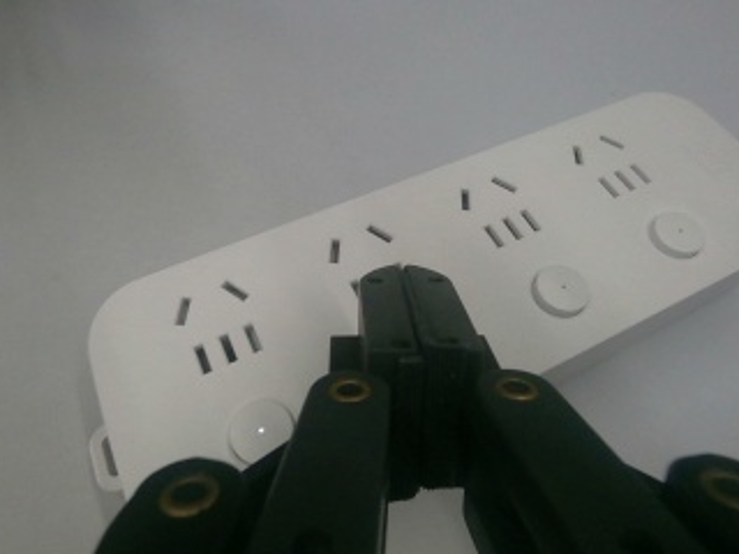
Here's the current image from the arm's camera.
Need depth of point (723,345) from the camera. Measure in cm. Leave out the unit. 16.8
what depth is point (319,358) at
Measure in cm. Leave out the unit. 12.1
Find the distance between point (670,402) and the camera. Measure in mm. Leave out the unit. 157
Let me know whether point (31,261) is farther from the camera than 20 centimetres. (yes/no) no
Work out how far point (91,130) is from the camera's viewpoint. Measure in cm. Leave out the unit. 19.2
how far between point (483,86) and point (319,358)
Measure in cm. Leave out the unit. 15.6
